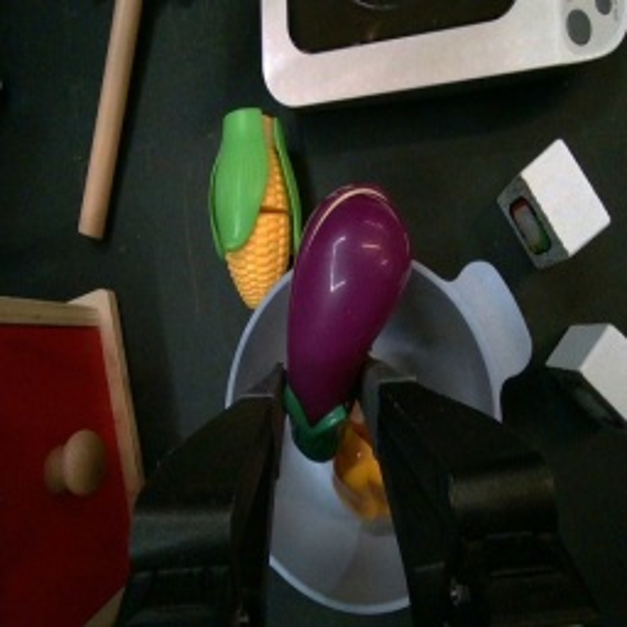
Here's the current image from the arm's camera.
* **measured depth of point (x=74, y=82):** 25.1 cm
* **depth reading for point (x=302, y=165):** 21.7 cm
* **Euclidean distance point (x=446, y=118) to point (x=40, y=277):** 26.5 cm
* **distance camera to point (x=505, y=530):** 7.2 cm
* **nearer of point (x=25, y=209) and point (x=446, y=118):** point (x=446, y=118)
